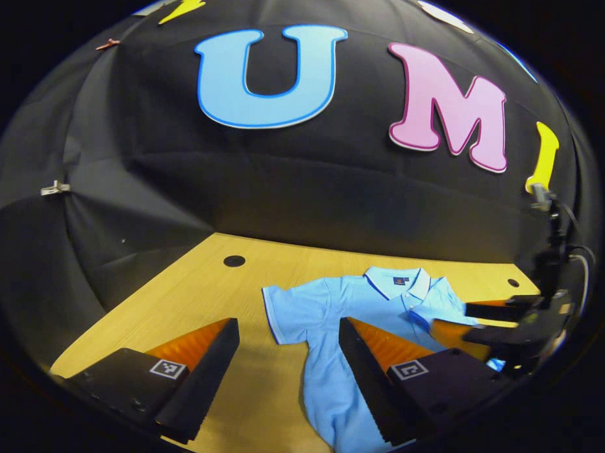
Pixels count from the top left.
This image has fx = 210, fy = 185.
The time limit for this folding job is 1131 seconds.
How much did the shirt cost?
The photo can't show what the shirt cost.
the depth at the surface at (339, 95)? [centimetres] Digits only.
30.8
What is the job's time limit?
The time limit is 1131 seconds.
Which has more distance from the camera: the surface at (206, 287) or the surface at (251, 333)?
surface at (206, 287)
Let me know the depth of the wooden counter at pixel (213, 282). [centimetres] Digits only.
38.6
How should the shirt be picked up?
Gently pinch a fabric edge.
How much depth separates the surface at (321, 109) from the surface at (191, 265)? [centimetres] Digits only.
10.4
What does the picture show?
A light blue collared shirt lies on a wooden surface between gripper fingers, with colorful letters on a black backdrop behind it.
